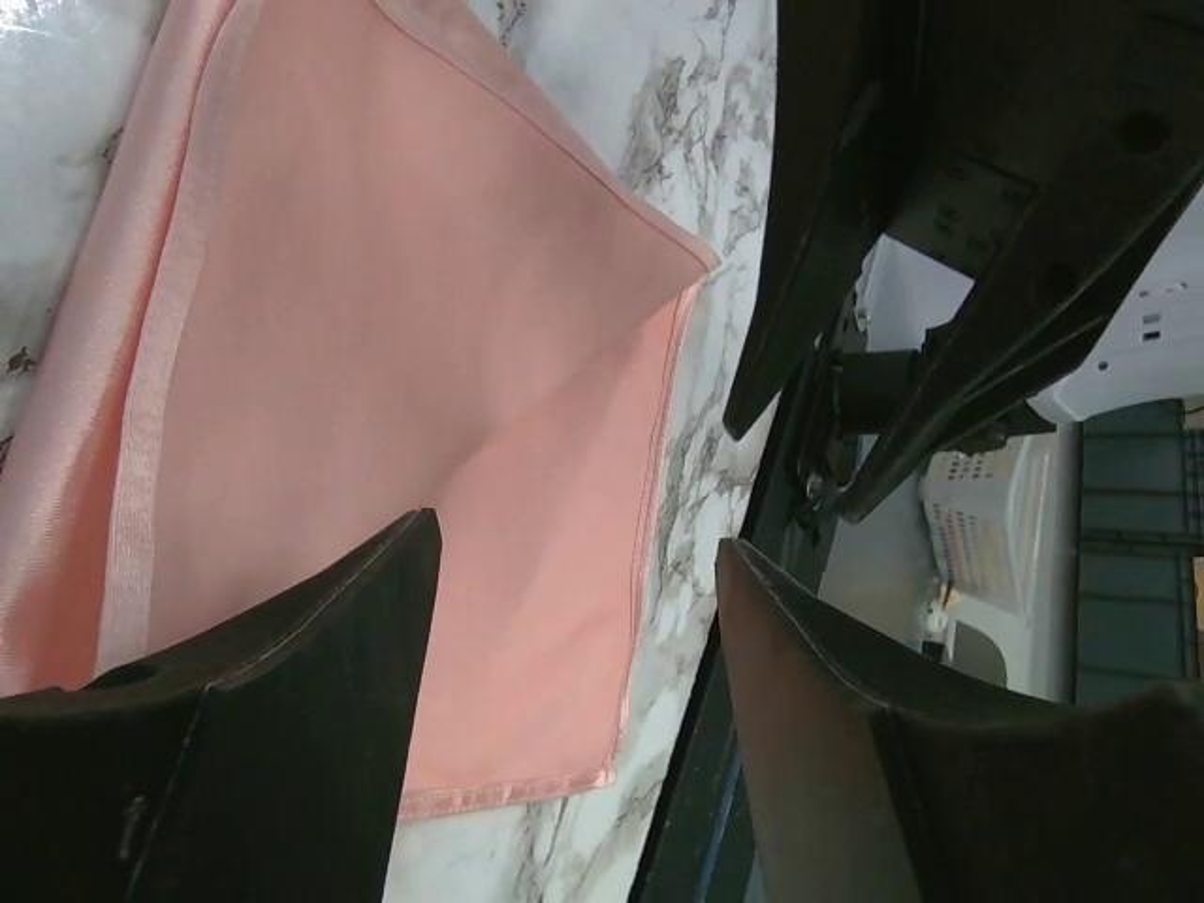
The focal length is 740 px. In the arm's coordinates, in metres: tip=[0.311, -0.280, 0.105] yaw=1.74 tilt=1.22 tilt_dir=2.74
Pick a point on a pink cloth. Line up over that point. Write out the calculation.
Pink cloth: at (369, 296)
Where the gripper would land: (319, 538)
Gap right in the picture ≈ 0.015 m
Gap up in the picture ≈ 0.068 m
Picture right, in the arm's axes = (cos(yaw), sin(yaw)) = (cos(1.74), sin(1.74)) = (-0.168, 0.986)
Picture up, in the arm's axes = (-sin(yaw), cos(yaw)) = (-0.986, -0.168)
Move = gap right · picture right + gap up · picture up = 0.015 · (-0.168, 0.986) + 0.068 · (-0.986, -0.168) = (-0.070, 0.003) m
Target = tip + move = (0.311, -0.280) + (-0.070, 0.003) = (0.241, -0.277) m
Distance to move = √((-0.070)² + 0.003²) = 0.070 m
Lined up before the move (within 0.02 m)? 0.070 ≥ 0.02, so no
